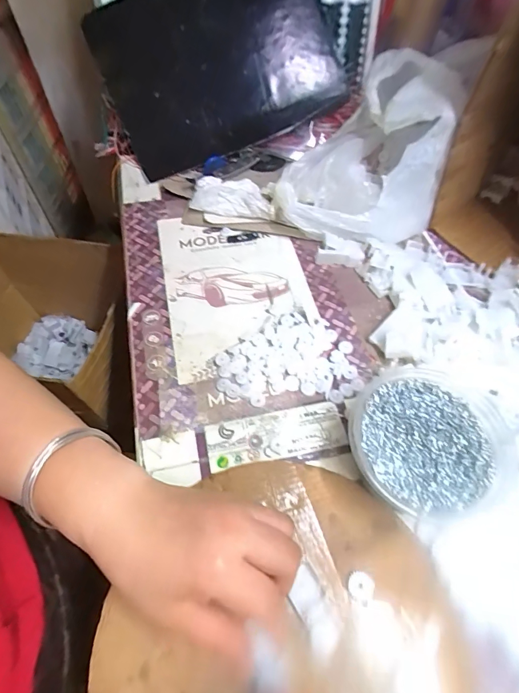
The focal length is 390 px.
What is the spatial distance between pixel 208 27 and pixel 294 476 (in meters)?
0.552

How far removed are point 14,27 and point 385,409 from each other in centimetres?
116.7

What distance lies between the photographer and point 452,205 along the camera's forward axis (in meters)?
0.441

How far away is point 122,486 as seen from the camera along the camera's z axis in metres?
0.244

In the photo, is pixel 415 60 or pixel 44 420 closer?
pixel 44 420

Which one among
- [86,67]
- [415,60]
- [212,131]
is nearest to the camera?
[415,60]

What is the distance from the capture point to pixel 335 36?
0.503 m

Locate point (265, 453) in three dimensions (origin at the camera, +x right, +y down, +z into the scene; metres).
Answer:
(0.005, 0.086, 0.311)

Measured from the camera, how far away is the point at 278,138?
0.485m

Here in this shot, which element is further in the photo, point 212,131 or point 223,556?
point 212,131

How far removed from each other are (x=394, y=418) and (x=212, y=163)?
369mm

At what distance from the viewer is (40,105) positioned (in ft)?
3.279

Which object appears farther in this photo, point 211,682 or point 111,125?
point 111,125

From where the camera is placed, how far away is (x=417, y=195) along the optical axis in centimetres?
39.1

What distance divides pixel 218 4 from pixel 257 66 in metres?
0.081

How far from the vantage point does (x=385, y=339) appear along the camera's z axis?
358 millimetres

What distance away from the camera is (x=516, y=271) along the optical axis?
0.408 meters

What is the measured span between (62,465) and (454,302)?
1.162 feet

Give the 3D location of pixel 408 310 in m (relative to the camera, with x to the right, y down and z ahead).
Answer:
(0.142, -0.034, 0.370)

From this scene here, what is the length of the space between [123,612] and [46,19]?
1.074 m

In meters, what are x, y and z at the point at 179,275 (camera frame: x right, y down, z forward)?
(-0.083, -0.074, 0.404)

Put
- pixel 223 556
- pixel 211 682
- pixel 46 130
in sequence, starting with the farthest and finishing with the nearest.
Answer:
pixel 46 130 → pixel 211 682 → pixel 223 556

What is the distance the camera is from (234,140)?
49.4 centimetres
